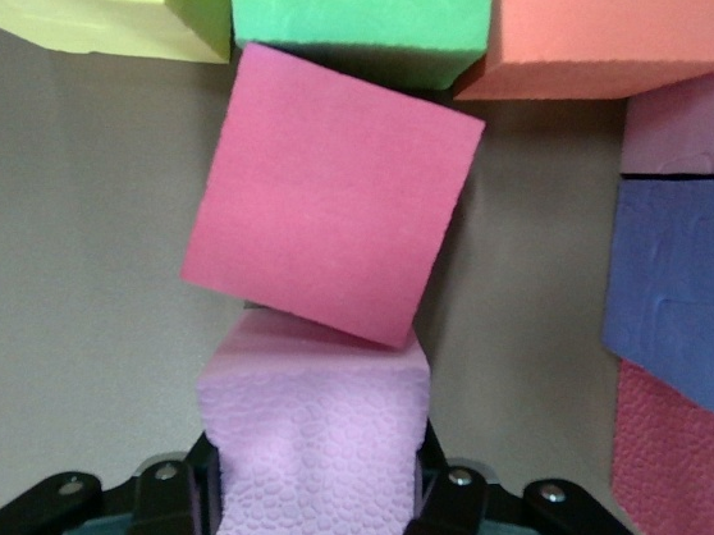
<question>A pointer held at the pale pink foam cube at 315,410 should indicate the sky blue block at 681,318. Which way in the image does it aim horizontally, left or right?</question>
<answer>right</answer>
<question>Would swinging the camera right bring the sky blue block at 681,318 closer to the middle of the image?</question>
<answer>yes</answer>
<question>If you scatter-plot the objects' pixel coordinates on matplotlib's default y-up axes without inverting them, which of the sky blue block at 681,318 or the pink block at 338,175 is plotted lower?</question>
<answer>the pink block</answer>
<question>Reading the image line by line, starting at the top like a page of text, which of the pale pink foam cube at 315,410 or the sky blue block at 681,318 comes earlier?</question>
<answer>the sky blue block</answer>
